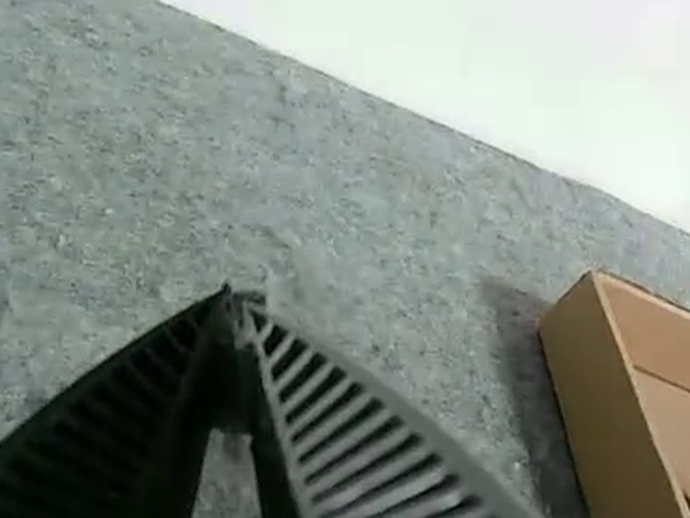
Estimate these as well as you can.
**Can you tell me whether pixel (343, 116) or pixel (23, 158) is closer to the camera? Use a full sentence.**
Between pixel (343, 116) and pixel (23, 158), the lens is nearest to pixel (23, 158).

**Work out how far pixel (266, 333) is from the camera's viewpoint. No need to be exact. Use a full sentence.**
The depth at pixel (266, 333) is 5 inches.

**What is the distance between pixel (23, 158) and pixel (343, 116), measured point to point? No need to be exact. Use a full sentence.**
Taking depth into account, pixel (23, 158) and pixel (343, 116) are 8 inches apart.

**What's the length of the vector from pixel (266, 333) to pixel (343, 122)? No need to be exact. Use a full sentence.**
The straight-line distance between pixel (266, 333) and pixel (343, 122) is 14 inches.

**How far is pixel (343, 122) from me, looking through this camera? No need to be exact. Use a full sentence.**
The distance from the camera to pixel (343, 122) comes out to 18 inches.

